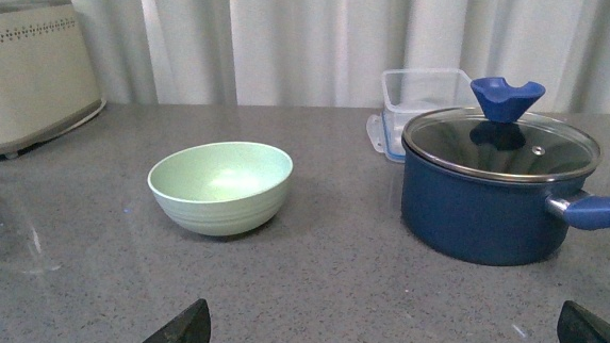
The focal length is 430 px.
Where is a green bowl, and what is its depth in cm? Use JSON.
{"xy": [224, 189], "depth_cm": 46.3}
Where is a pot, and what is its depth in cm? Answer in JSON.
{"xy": [493, 195], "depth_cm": 32.6}
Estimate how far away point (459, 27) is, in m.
0.69
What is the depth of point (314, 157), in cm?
57.2
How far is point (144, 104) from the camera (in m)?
0.78
